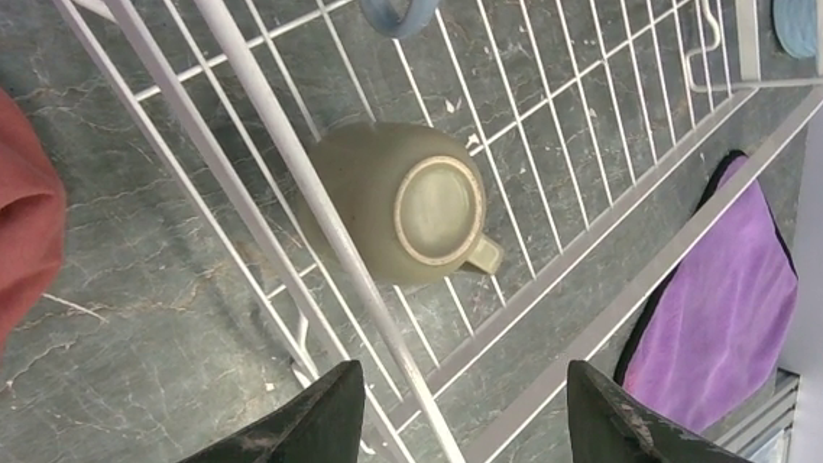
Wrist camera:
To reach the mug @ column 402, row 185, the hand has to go left.
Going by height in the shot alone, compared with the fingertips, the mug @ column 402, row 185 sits higher.
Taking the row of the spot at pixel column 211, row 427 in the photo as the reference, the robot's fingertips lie above it.
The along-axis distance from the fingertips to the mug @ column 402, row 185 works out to 7.3 centimetres.
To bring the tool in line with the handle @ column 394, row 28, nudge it left.
